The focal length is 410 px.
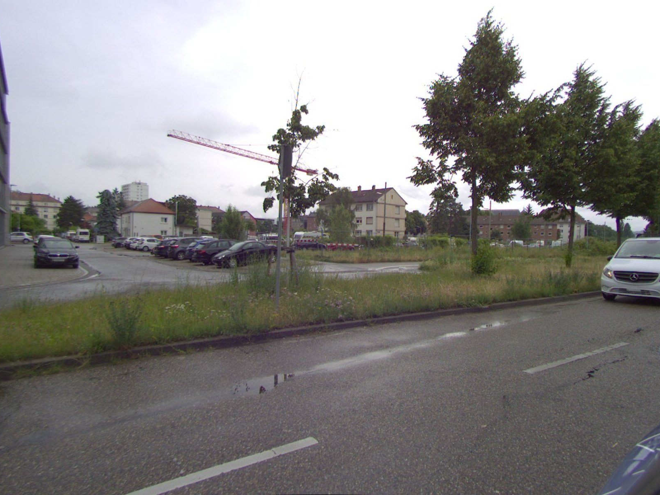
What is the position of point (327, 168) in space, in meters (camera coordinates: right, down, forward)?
(-0.06, -1.91, 10.34)

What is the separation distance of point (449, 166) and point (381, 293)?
356 inches

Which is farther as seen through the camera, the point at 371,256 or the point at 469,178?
the point at 371,256

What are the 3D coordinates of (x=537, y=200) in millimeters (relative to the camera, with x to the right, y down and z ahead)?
(12549, -2750, 25033)

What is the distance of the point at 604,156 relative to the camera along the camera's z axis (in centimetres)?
2141

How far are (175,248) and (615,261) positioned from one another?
2607cm

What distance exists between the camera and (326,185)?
35.0 ft

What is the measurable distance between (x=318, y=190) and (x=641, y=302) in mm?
9406

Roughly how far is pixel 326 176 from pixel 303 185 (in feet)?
2.20

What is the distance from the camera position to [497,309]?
9.71 meters

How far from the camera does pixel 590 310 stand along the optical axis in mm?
9779

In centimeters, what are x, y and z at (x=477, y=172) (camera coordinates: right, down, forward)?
(589, -290, 1655)

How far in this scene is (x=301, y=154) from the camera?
36.1 feet

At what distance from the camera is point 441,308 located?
897 cm

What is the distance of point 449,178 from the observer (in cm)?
1675

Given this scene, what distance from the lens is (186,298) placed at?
299 inches

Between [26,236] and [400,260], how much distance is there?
63.8 meters

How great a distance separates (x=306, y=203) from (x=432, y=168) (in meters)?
8.54

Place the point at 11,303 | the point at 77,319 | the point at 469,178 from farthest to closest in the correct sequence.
the point at 469,178 > the point at 11,303 > the point at 77,319

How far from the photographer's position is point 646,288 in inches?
436

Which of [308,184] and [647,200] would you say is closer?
[308,184]

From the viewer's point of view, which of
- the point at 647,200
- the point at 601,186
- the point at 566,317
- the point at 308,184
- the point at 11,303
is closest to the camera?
the point at 11,303

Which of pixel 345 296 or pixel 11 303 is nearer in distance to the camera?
pixel 11 303
